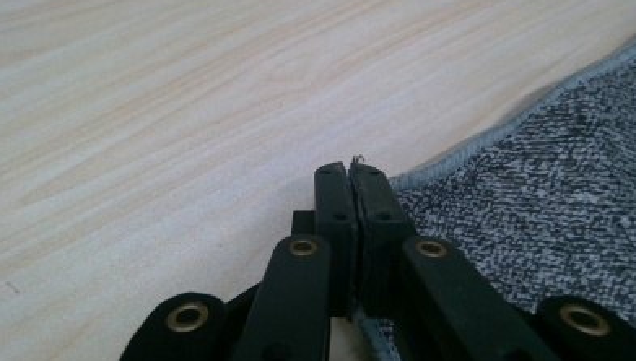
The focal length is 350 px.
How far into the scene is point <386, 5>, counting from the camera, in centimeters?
The depth is 15 centimeters.

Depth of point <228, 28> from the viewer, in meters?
Approximately 0.15 meters.

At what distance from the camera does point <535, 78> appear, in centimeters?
Approximately 14 centimeters.

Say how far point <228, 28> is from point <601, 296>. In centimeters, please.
Close to 16 centimeters.

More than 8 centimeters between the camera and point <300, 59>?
yep

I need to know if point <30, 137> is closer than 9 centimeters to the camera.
nope

